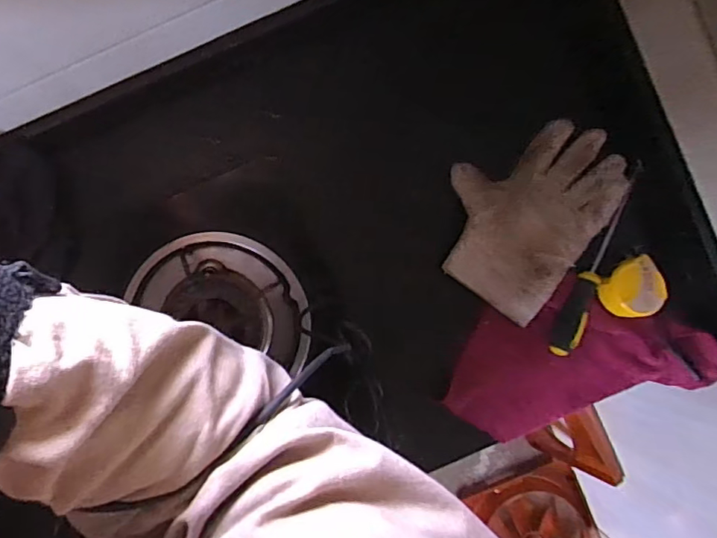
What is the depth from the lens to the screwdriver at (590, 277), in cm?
64.0
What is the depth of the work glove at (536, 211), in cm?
63.9
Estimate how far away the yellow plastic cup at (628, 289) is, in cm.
63.9
